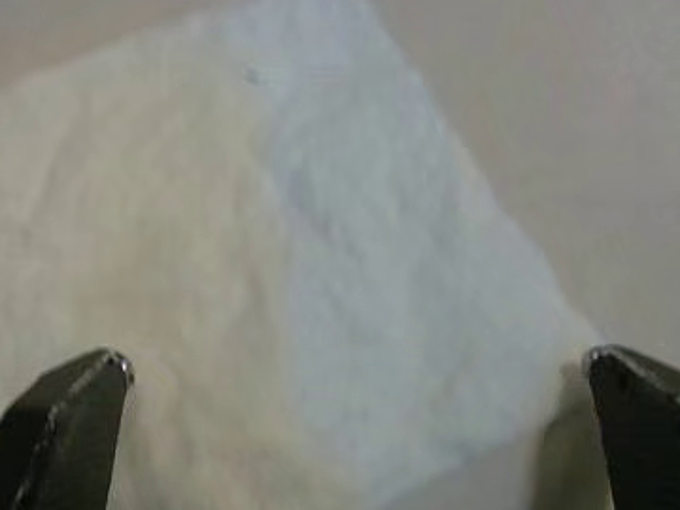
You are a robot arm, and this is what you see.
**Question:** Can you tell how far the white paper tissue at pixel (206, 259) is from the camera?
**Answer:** 4.6 in.

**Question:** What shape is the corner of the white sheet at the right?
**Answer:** Roughly a right angle

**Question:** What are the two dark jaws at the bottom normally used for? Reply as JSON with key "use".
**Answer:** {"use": "gripping and holding objects"}

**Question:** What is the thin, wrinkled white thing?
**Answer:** Apparently a tissue or cloth

